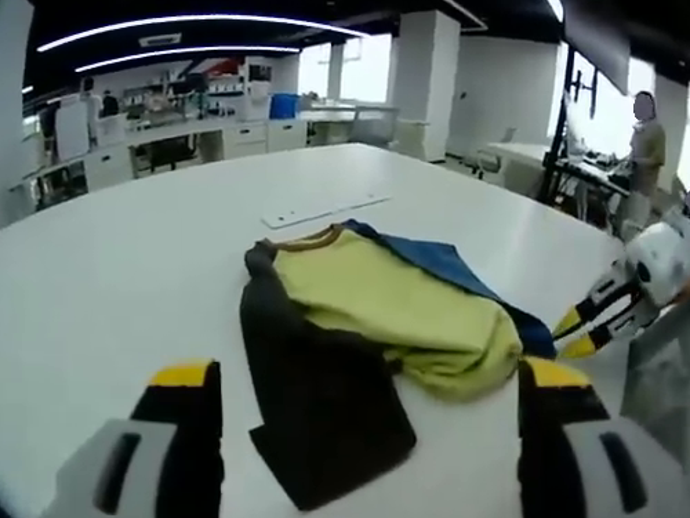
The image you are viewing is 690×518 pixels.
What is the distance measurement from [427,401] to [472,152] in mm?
5544

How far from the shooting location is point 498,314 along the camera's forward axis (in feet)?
0.915

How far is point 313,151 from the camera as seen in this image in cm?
110.0

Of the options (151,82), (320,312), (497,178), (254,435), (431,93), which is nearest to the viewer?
(254,435)

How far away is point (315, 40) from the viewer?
5.726m

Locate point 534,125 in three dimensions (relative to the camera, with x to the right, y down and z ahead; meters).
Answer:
(3.206, -2.256, 3.792)

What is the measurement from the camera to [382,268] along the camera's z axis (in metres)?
0.402

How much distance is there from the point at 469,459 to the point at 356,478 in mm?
93

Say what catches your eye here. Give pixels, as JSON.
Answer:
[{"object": "table", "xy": [77, 292]}]

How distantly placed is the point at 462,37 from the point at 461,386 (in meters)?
6.152

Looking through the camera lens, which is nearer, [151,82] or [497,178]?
[497,178]

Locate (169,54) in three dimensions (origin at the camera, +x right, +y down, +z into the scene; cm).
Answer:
(-409.2, -444.3, 441.1)

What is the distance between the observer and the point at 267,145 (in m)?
2.357

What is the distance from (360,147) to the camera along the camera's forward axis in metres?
1.234

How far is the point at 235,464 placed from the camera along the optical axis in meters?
0.173

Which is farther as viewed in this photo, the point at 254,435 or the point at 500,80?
the point at 500,80

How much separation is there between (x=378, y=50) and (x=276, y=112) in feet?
13.282

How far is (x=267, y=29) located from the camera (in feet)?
16.127
